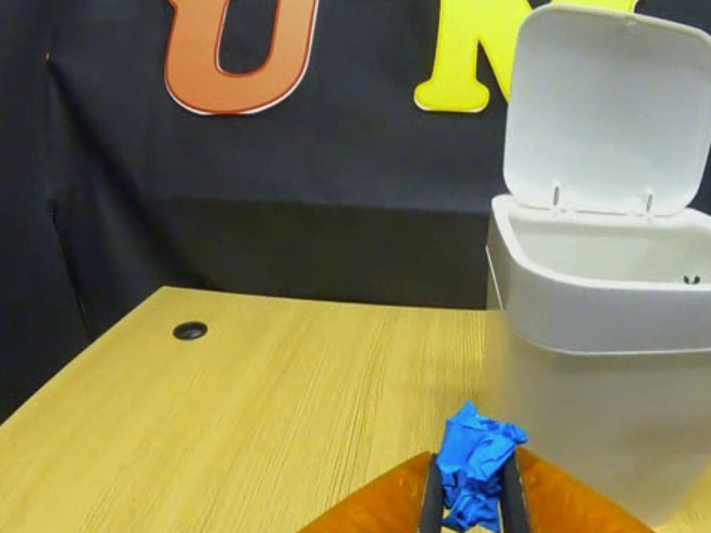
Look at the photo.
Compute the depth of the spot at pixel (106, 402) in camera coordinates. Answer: 54.9 centimeters.
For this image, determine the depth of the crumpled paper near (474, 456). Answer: 13.3 centimeters.
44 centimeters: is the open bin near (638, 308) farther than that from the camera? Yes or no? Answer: No.
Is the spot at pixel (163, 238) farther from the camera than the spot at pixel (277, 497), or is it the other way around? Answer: The spot at pixel (163, 238).
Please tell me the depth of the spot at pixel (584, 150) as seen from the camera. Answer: 34.9 centimeters.
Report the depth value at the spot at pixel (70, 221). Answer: 85.4 centimeters.
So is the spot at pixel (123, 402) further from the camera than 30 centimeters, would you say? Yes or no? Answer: Yes.
